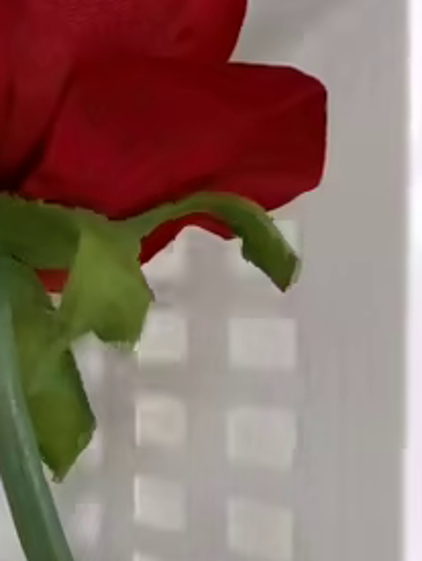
How far is the spot at pixel (221, 307) from where the picture was taken (cm)? Return JSON.
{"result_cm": 23.0}
Please tell me the depth of the spot at pixel (157, 470) as seen from the camera. Use cm. Return JSON.
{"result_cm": 24.4}
How far back from the lens is the spot at pixel (292, 472) (cm)? Return JSON.
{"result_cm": 21.1}
Find the distance between the spot at pixel (396, 149) and the camera. Use cm. Return JSON.
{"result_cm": 18.8}
I'm wondering how far the spot at pixel (194, 245) is from the spot at pixel (359, 186). Use cm. Return JSON.
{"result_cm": 6.0}
Range to the spot at pixel (296, 235) (cm)? Return JSON.
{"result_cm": 20.9}
